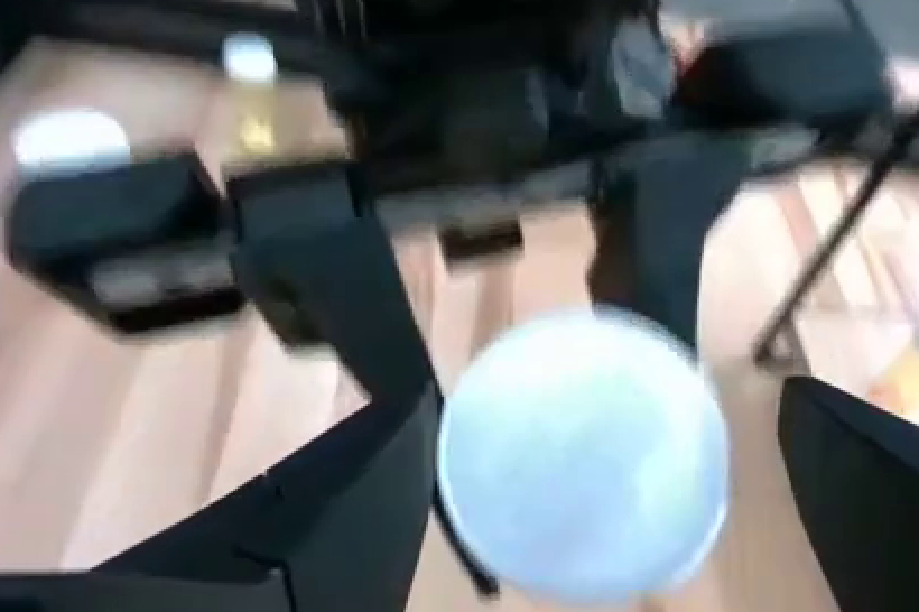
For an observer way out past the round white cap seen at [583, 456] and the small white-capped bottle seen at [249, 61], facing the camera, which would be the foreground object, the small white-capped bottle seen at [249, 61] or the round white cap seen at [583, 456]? the small white-capped bottle
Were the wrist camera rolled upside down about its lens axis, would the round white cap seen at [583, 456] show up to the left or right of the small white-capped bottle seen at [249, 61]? left
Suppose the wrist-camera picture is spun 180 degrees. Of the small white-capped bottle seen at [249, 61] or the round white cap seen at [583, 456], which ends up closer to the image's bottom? the small white-capped bottle
